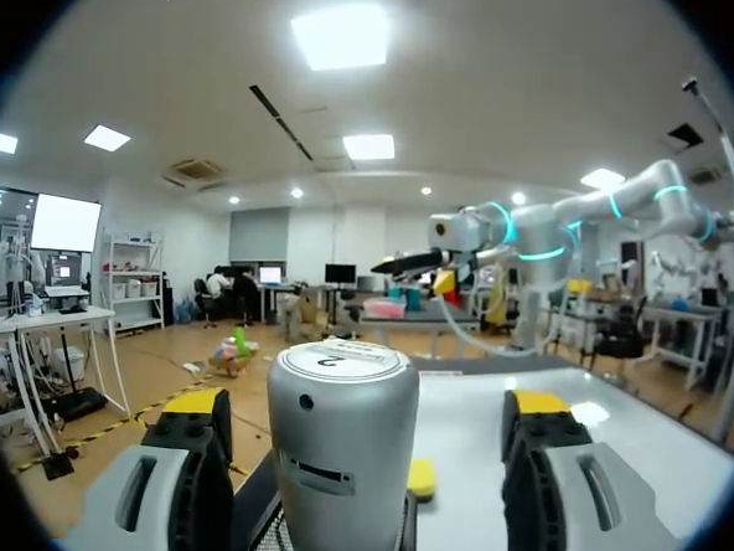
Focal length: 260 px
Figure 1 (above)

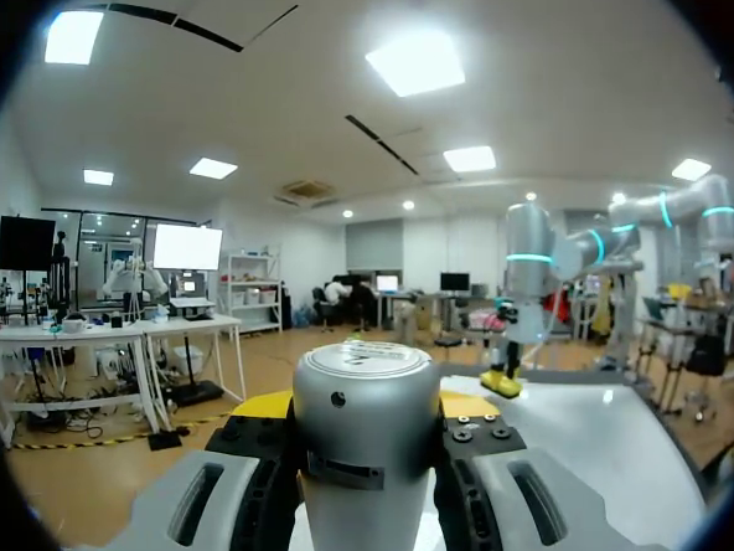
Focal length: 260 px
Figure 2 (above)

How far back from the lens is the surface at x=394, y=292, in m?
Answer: approximately 5.46 m
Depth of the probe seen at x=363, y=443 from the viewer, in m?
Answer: approximately 0.07 m
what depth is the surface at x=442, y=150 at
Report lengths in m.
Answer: approximately 2.90 m
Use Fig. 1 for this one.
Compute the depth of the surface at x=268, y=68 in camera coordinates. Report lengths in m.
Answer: approximately 1.55 m
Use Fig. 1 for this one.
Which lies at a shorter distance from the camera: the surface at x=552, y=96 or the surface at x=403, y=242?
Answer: the surface at x=552, y=96
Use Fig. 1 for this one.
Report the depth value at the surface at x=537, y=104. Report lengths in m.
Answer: approximately 1.73 m
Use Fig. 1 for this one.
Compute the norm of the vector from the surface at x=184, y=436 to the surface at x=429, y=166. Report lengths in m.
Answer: approximately 4.03 m
